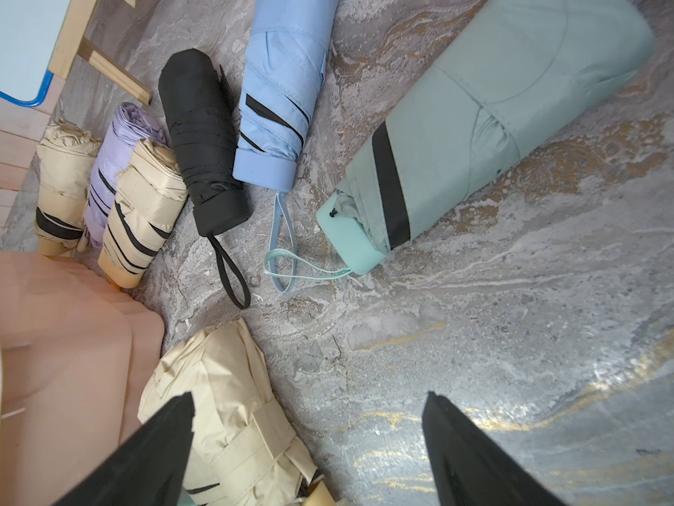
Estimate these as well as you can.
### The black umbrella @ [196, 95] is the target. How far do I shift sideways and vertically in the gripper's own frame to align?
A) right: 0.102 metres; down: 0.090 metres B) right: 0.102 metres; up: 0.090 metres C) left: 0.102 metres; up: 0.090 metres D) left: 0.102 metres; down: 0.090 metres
C) left: 0.102 metres; up: 0.090 metres

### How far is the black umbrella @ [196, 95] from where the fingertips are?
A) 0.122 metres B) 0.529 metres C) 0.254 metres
C) 0.254 metres

